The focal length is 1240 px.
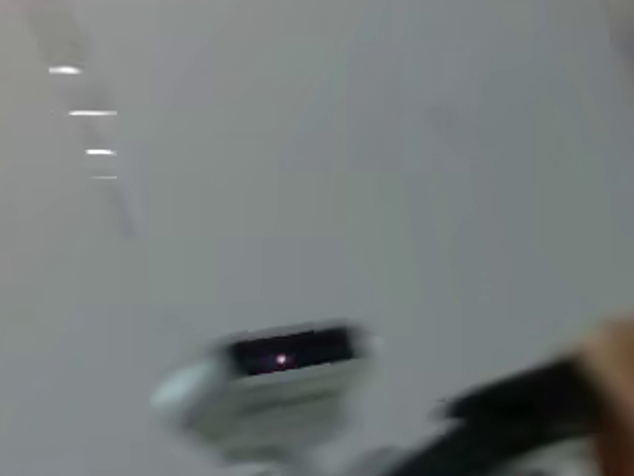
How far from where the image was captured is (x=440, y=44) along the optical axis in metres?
0.92

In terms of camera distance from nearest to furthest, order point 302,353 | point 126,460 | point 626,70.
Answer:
1. point 302,353
2. point 126,460
3. point 626,70

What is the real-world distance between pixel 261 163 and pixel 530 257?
8.26 inches

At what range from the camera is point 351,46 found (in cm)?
90.7

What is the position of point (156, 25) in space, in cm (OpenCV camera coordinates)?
(-11.3, -15.0, 88.7)

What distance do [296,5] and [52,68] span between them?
0.18 metres

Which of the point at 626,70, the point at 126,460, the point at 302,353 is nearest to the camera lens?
the point at 302,353

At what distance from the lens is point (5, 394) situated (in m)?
0.84

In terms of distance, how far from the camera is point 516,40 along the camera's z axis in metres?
0.93

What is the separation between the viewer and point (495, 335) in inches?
35.46

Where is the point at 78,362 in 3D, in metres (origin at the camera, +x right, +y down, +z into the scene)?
(-0.161, 0.084, 0.848)

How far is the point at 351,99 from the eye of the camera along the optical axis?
90.2cm

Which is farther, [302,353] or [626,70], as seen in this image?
[626,70]

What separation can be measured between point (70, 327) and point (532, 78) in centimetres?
38.2

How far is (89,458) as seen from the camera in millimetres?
841

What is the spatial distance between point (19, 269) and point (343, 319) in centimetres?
22.5

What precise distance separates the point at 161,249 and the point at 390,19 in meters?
0.24

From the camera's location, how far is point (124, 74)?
0.88m

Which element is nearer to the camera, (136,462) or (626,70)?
(136,462)

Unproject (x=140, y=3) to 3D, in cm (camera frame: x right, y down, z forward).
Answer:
(-12.4, -16.5, 88.7)

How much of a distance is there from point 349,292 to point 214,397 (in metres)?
0.39

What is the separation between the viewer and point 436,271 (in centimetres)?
89.8

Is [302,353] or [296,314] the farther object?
[296,314]
